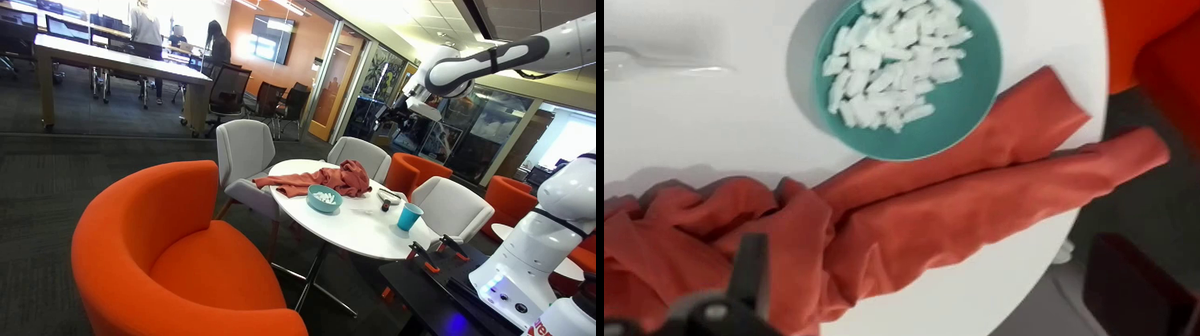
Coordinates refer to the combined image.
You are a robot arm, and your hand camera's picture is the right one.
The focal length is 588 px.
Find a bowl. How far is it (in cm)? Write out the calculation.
Location: (976, 73)
Edges: (815, 120), (991, 20)
Apparent size = sqrt((991 - 815)^2 + (120 - 20)^2) = 202 px
Physical size: about 18.4 cm
Distance = focal length * physical size / apparent size = 588 * 18.4 / 202 = 53.6 cm
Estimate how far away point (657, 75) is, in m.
0.559
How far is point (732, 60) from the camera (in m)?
0.558
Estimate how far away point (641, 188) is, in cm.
62.4
